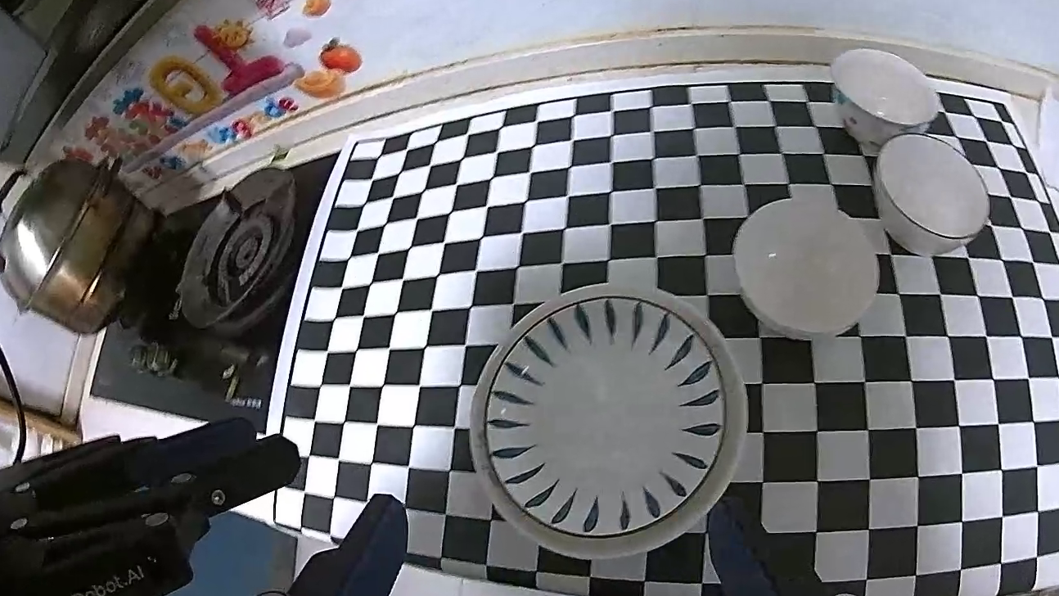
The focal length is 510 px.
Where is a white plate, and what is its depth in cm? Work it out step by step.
Location: (607, 429)
Opposite edges: (488, 486), (730, 356)
Apparent size = √((730 - 488)² + (486 - 356)²) = 275 px
Actual size ≈ 20.0 cm
Depth = focal length · actual size / apparent size = 510 · 20.0 / 275 = 37.1 cm
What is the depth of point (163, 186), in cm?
77.9
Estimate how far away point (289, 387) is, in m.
0.52
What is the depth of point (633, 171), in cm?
46.8
